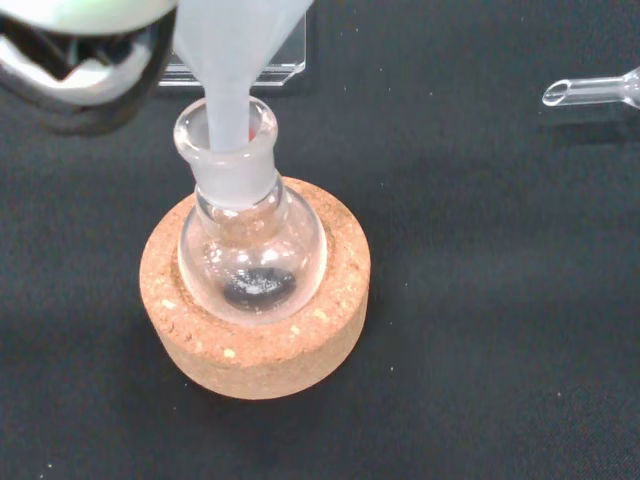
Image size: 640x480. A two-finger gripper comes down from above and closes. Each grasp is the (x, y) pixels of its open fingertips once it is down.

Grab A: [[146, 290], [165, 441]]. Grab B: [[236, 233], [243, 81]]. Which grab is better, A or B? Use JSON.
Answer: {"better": "B", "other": "slips"}

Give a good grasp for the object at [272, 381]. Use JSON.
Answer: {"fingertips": [[127, 167], [324, 152]]}

